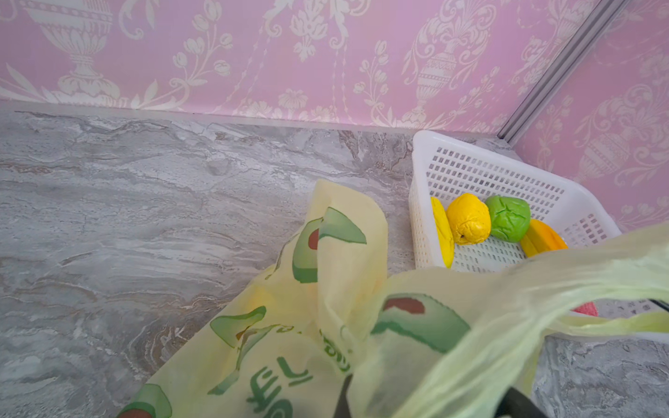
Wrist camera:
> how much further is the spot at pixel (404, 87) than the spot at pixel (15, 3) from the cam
23.5 cm
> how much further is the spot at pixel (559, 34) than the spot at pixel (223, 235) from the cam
24.5 cm
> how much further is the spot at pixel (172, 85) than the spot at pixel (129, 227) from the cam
12.8 cm
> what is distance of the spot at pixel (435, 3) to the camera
50.6 cm
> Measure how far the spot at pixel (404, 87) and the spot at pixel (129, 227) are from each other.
50.3 cm
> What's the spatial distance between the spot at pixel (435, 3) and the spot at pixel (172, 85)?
42.9 cm
